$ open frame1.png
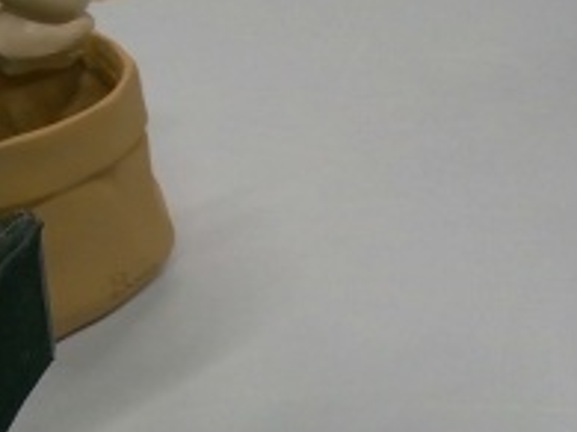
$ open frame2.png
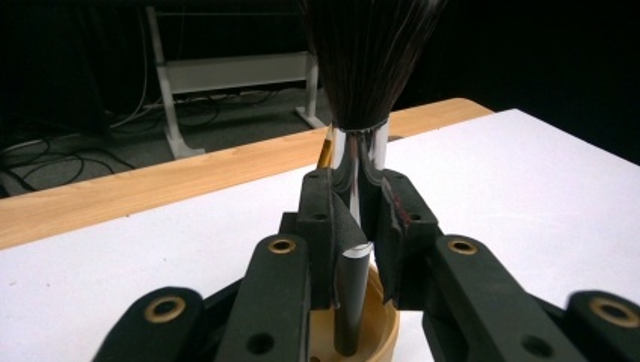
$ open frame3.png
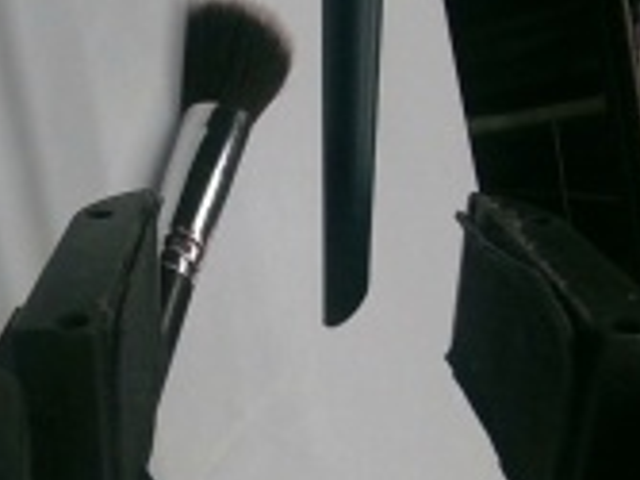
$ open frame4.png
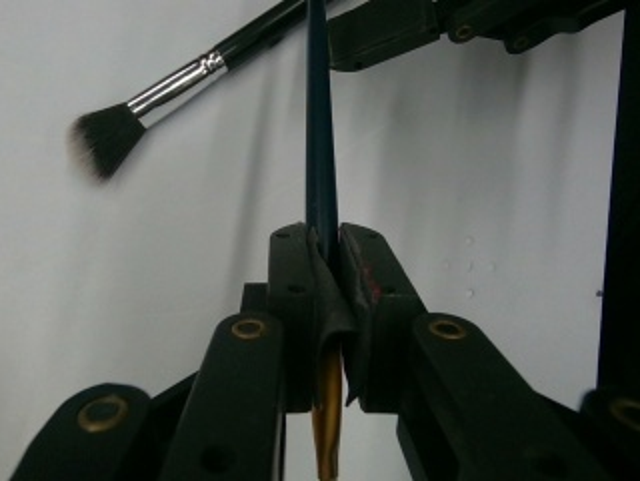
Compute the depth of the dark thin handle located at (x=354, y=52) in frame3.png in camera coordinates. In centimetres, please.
Close to 8.1 centimeters.

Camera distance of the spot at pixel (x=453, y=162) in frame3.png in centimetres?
Approximately 41.7 centimeters.

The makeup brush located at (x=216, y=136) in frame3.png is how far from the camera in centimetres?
Around 17.8 centimeters.

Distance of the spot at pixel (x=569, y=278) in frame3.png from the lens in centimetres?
Around 7.9 centimeters.

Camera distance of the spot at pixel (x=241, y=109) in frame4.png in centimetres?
Somewhere near 19.7 centimeters.

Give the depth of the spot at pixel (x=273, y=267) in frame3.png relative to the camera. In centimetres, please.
The depth is 22.1 centimeters.

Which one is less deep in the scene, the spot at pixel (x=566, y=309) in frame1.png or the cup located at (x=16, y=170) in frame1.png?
the cup located at (x=16, y=170) in frame1.png

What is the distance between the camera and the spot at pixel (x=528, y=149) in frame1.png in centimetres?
It's roughly 30.8 centimeters from the lens.

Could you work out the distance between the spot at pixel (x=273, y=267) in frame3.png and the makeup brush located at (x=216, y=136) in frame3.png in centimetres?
5.3 centimeters

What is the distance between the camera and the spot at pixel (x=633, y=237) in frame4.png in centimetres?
Estimated at 26.8 centimeters.

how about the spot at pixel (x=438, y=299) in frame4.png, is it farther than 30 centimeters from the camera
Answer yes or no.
No.

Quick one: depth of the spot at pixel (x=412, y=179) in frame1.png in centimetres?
It's roughly 28.2 centimeters from the lens.

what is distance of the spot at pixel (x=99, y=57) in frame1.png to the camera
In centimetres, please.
About 19.6 centimeters.

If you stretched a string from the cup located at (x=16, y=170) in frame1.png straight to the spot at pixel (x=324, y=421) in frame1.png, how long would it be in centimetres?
roughly 11.1 centimeters

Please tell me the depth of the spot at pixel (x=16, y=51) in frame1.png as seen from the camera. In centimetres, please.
I'd estimate 18.6 centimeters.

